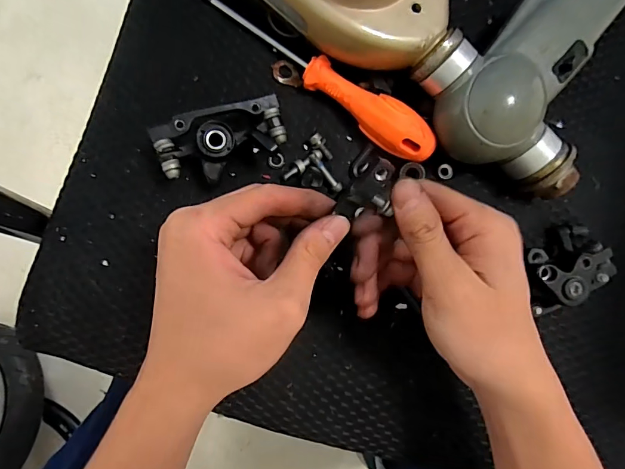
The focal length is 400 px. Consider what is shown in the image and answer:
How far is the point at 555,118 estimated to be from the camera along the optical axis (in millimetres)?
319

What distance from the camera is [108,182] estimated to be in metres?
0.272

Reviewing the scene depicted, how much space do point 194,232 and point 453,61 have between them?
0.202 metres

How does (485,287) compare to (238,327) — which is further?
(485,287)

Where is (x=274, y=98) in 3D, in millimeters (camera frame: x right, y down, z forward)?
(-27, -93, 271)

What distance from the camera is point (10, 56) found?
753 mm

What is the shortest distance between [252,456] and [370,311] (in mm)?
640

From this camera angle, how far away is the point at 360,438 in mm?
288

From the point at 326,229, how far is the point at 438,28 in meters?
0.159

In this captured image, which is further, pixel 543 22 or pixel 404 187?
pixel 543 22

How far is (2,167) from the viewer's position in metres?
0.816

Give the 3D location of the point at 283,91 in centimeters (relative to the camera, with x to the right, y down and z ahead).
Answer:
(-2.2, -10.5, 29.3)

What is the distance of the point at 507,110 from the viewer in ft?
0.853

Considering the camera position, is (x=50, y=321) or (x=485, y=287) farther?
(x=50, y=321)

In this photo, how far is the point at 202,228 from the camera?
0.585ft

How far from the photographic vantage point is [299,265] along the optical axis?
0.638 feet

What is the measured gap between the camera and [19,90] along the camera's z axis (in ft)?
2.318

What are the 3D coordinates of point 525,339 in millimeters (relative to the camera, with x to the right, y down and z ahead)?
(102, 51, 199)

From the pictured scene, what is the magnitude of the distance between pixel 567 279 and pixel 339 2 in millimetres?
230

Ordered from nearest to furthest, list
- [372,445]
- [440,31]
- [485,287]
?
[485,287]
[440,31]
[372,445]

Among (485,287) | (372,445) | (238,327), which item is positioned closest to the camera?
(238,327)

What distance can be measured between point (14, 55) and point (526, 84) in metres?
0.912

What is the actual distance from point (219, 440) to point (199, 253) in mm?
673
